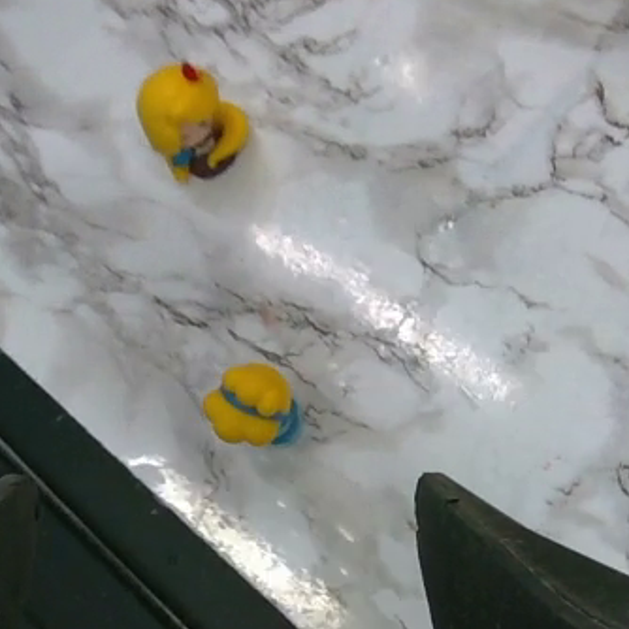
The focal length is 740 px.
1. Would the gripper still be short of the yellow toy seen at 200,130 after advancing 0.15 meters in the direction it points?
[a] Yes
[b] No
[a] Yes
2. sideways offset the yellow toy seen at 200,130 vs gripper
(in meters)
left by 0.015 meters
